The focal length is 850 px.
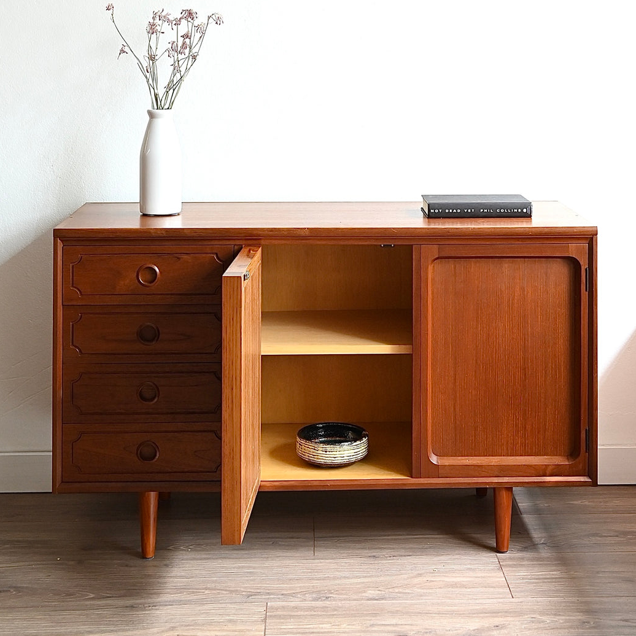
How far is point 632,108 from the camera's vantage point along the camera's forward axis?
88.6 inches

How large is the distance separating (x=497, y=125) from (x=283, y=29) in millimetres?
615

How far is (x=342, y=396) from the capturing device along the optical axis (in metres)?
2.27

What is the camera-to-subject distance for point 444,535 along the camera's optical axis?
2059 millimetres

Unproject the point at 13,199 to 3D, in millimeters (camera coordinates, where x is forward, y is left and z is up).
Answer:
(2248, 802, 312)

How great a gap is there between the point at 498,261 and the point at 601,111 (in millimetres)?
701

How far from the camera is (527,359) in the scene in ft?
6.08

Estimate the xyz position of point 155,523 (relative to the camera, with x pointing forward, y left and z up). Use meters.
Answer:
(1.94, 0.37, -0.47)

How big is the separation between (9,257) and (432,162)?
116cm

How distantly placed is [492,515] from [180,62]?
1.40 m

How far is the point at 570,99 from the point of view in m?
2.25

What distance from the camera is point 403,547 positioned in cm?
199

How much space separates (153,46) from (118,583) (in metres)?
1.31

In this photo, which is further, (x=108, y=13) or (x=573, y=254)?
(x=108, y=13)

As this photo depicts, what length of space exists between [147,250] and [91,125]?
23.6 inches

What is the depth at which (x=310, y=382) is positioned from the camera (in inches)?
89.0

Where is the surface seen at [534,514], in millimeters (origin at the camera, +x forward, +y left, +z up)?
(2172, -553, -503)

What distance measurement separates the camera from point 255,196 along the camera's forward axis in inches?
89.4

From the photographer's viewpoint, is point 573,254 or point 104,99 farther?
point 104,99

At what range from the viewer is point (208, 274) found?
1811 millimetres

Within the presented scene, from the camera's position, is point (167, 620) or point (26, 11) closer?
point (167, 620)
